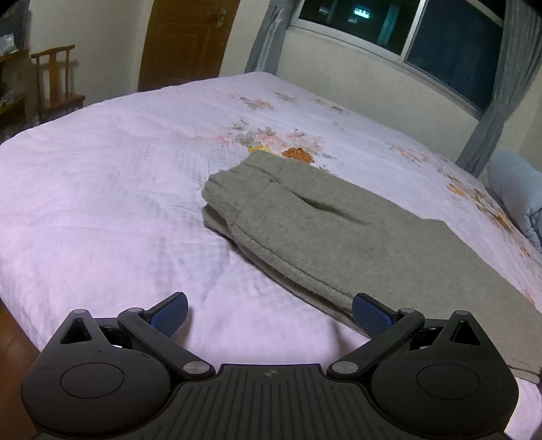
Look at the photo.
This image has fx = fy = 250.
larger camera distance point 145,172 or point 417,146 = point 417,146
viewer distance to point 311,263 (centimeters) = 19
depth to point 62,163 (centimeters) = 22
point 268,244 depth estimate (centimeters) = 19
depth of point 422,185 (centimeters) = 53
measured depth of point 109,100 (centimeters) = 39
